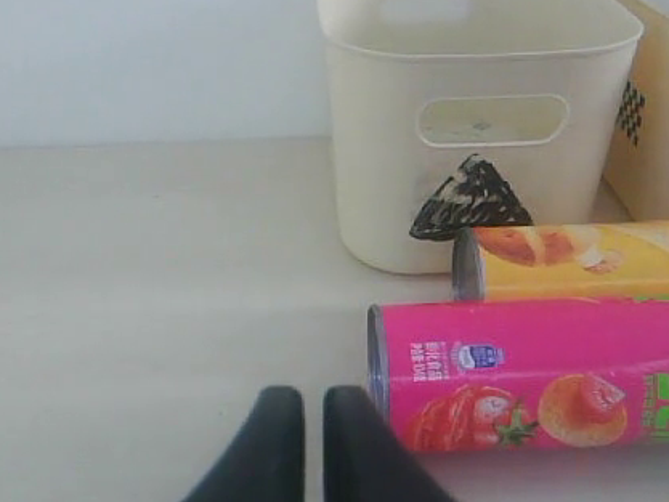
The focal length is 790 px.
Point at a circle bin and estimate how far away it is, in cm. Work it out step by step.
Location: (477, 68)
Edge pixels: (333, 120), (619, 98)
Size in the image = √((619 − 333)² + (120 − 98)²) = 287 px
Real size ≈ 15.9 cm
Depth = focal length × real size / size in the image = 790 × 15.9 / 287 = 43.8 cm
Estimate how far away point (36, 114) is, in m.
0.69
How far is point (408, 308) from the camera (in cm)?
35.6
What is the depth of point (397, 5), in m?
0.63
